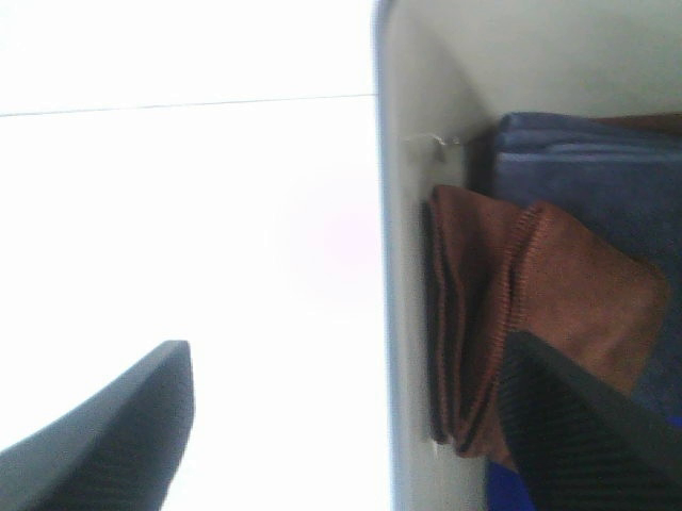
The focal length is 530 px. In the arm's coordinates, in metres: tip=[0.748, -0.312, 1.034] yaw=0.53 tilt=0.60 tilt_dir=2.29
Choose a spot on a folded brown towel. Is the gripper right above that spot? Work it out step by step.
Folded brown towel: pixel (534, 310)
Going straight down, the gripper lands at: (382, 361)
Offset right in the picture ≈ 0.086 m
Offset up in the picture ≈ 0.027 m
Picture right, in the arm's axes = (cos(yaw), sin(yaw)) = (cos(0.53), sin(0.53)) = (0.863, 0.506)
Picture up, in the arm's axes = (-sin(yaw), cos(yaw)) = (-0.506, 0.863)
Move = offset right × picture right + offset up × picture up = 0.086 × (0.863, 0.506) + 0.027 × (-0.506, 0.863) = (0.061, 0.067) m
Target = tip + move = (0.748, -0.312) + (0.061, 0.067) = (0.809, -0.245) m
Distance to move = √(0.061² + 0.067²) = 0.091 m
Lined up (within 0.02 m)? 0.091 ≥ 0.02, so no
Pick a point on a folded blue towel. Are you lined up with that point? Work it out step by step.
Folded blue towel: pixel (598, 160)
Going straight down, the gripper lands at: (382, 361)
Offset right in the picture ≈ 0.144 m
Offset up in the picture ≈ 0.128 m
Picture right, in the arm's axes = (cos(yaw), sin(yaw)) = (cos(0.53), sin(0.53)) = (0.863, 0.506)
Picture up, in the arm's axes = (-sin(yaw), cos(yaw)) = (-0.506, 0.863)
Move = offset right × picture right + offset up × picture up = 0.144 × (0.863, 0.506) + 0.128 × (-0.506, 0.863) = (0.060, 0.183) m
Target = tip + move = (0.748, -0.312) + (0.060, 0.183) = (0.808, -0.129) m
Distance to move = √(0.060² + 0.183²) = 0.193 m
Lined up (within 0.02 m)? 0.193 ≥ 0.02, so no
